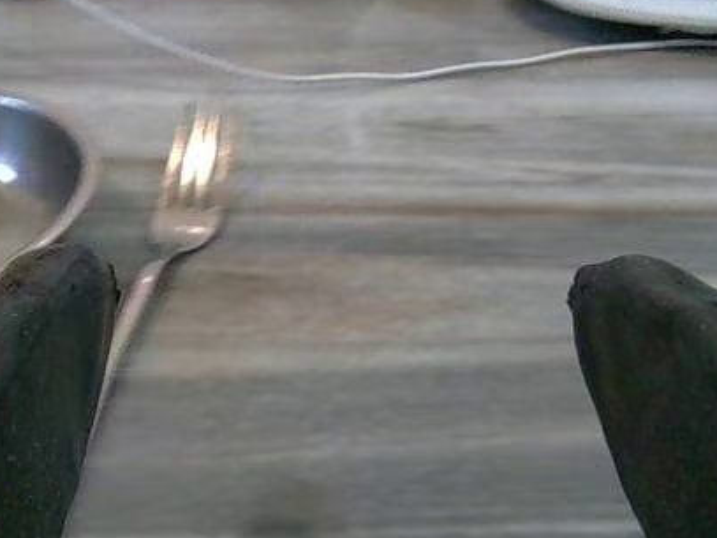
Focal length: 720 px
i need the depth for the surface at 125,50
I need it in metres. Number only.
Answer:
0.376
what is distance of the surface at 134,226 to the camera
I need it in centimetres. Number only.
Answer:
22.4
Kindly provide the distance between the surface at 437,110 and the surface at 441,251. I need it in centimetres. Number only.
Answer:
11.8
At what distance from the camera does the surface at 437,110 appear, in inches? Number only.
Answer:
12.8
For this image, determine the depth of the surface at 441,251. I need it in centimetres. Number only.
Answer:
22.8
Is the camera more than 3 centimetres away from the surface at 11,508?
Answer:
yes
